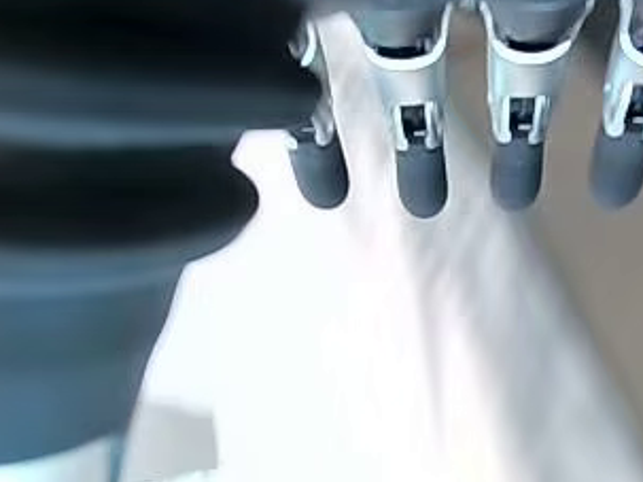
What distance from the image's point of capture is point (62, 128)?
0.09 meters

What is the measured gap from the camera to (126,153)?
0.10m

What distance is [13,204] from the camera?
0.10 m

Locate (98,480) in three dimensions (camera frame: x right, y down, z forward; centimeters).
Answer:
(-4.8, 5.3, 15.1)

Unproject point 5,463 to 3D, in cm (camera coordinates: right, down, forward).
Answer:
(-5.9, 4.2, 13.3)

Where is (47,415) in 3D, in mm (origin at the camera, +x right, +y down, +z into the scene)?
(-50, 32, 129)

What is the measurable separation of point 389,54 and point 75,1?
0.213 feet

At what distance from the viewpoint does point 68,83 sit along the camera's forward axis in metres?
0.09

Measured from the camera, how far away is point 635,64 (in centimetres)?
11.8

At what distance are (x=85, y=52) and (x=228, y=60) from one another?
0.02 m

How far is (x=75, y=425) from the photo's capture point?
13.5cm

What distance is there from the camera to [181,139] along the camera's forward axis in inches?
3.17

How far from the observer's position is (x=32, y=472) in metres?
0.14

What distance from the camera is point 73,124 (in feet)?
0.30
